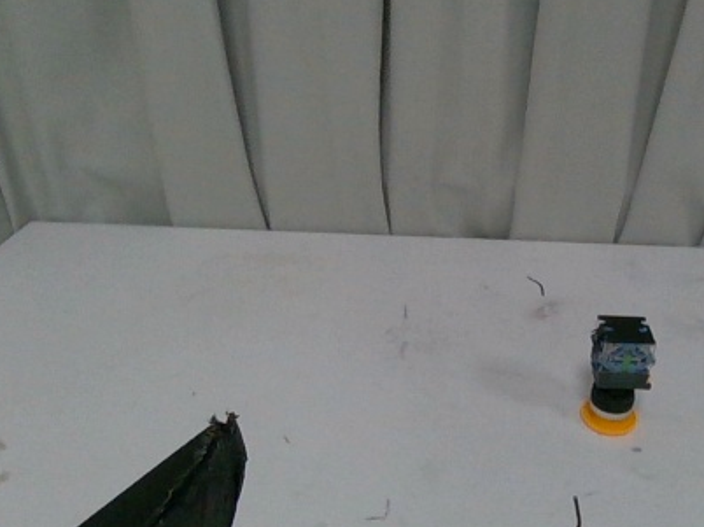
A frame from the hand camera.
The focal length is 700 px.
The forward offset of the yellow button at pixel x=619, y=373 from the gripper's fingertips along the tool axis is 28.0 cm.
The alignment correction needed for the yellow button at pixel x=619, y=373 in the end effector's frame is 9.7 cm right and 20.5 cm down.
